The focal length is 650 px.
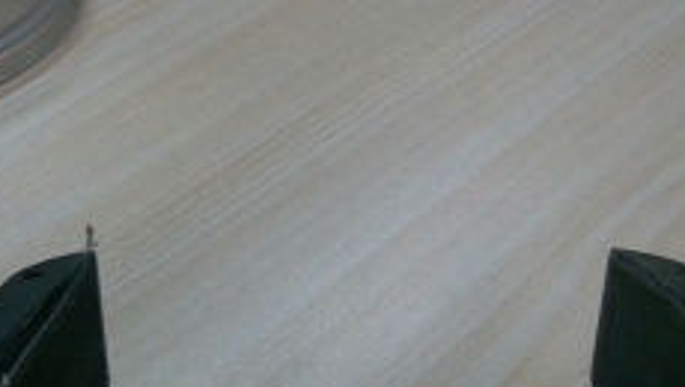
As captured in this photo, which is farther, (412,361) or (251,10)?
(251,10)

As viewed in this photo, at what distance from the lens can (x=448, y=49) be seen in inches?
7.43

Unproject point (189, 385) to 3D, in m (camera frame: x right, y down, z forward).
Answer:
(-0.032, 0.040, 0.131)

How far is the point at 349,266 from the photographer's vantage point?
0.487 feet

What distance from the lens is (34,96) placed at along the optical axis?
175mm

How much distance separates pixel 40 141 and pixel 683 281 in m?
0.150

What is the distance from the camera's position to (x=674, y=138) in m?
0.173

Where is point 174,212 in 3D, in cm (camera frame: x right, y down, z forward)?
(-4.1, 0.5, 15.5)

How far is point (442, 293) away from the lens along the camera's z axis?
0.478ft

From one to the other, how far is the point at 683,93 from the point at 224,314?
0.136 m

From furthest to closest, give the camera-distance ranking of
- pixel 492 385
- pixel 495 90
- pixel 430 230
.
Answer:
1. pixel 495 90
2. pixel 430 230
3. pixel 492 385

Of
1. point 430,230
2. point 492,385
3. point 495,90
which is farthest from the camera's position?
point 495,90

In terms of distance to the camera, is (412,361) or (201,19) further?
(201,19)

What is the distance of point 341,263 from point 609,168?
7.3 cm

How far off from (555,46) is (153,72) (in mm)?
114

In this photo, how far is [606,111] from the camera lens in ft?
0.582

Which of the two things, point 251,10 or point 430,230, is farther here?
point 251,10

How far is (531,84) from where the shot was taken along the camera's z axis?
0.598 feet

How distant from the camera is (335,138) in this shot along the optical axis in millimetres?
170

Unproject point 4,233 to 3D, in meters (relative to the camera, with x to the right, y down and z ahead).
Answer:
(-0.081, 0.010, 0.150)

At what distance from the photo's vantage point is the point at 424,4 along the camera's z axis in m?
0.199

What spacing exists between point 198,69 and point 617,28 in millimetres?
121

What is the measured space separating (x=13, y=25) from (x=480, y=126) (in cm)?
13.5
